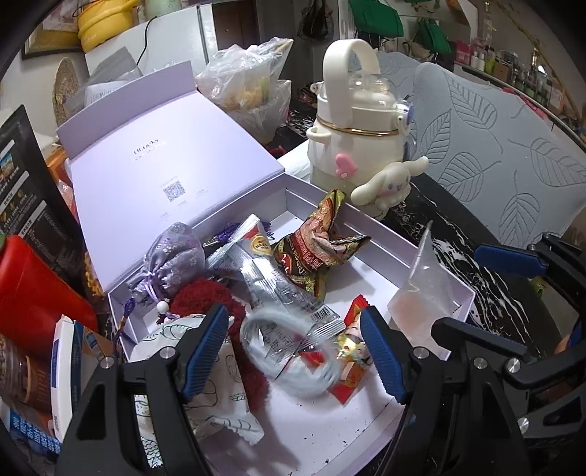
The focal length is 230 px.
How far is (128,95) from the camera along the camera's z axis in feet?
0.634

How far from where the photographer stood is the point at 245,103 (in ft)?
1.018

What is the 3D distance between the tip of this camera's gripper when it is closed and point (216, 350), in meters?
0.053

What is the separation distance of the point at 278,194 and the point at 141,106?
248mm

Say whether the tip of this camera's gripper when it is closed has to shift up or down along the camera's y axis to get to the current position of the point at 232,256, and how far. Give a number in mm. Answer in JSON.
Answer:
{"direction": "up", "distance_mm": 28}

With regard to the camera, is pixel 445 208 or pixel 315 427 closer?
pixel 315 427

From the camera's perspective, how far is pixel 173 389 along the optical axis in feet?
0.180

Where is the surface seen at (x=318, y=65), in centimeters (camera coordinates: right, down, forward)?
(26.8, -182.1, 168.7)

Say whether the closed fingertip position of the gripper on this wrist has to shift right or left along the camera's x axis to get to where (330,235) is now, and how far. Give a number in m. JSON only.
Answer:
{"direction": "right", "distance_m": 0.031}

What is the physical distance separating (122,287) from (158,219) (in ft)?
0.243

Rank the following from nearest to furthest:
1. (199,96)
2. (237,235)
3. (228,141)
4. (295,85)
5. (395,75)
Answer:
(237,235), (228,141), (199,96), (395,75), (295,85)

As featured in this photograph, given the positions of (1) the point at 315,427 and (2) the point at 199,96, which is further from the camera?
(2) the point at 199,96

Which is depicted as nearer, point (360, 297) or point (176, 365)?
point (176, 365)

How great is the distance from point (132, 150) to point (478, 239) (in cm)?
46.5

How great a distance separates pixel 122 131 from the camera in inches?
8.20

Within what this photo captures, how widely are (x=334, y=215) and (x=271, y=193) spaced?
87 mm

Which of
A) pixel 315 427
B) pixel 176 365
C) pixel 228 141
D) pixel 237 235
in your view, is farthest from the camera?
pixel 228 141

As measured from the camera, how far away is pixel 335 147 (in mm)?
174

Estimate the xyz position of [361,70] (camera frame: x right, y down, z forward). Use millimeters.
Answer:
(62, -159, 149)

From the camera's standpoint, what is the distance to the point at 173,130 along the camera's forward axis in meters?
0.223

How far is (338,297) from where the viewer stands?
19.8 centimetres

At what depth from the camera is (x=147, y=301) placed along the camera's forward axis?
12.5 centimetres

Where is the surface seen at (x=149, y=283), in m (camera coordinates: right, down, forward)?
(-0.094, 0.024, 0.125)

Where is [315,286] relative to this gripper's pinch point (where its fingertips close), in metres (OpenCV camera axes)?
(0.019, -0.003, 0.053)

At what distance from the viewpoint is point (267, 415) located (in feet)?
0.449

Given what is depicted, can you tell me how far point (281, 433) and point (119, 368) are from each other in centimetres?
12.8

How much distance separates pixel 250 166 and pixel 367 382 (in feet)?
0.763
